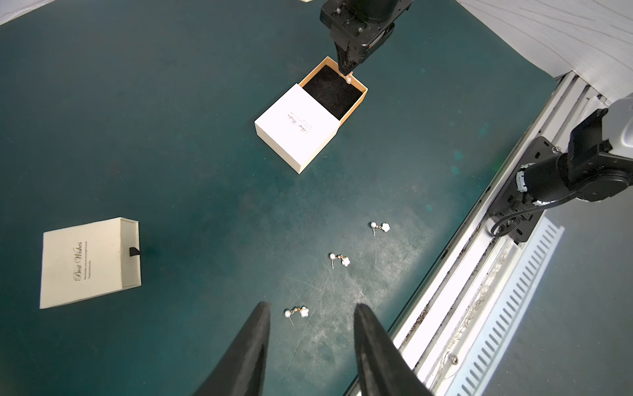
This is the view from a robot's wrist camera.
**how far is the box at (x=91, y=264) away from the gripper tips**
approximately 294 mm

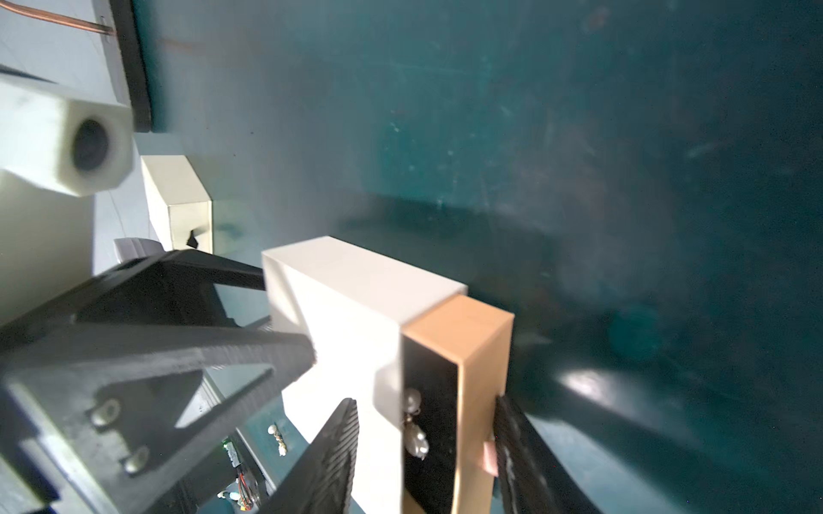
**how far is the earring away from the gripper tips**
approximately 7 mm

